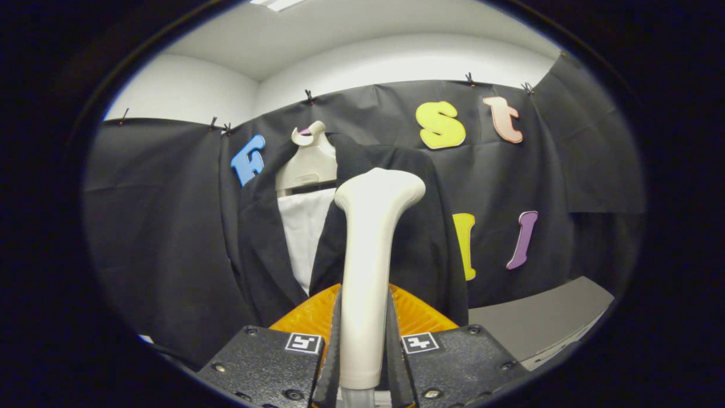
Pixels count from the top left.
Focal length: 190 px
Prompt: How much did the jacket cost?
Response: Can't tell from the photo.

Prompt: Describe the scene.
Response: A gripper with two black-and-white markers holds a white, T-shaped handled object in front of a dark garment with a white piece of clothing. Behind it, colourful letter shapes are fixed to black curtains. The walls and ceiling above the curtains are white.

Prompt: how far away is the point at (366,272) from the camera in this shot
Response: Approximately 0.114 m

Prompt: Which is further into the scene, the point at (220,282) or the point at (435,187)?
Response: The point at (220,282)

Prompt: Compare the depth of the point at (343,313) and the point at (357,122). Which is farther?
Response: The point at (357,122)

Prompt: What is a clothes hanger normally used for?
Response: Hanging up clothes.

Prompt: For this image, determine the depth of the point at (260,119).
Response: Approximately 0.855 m

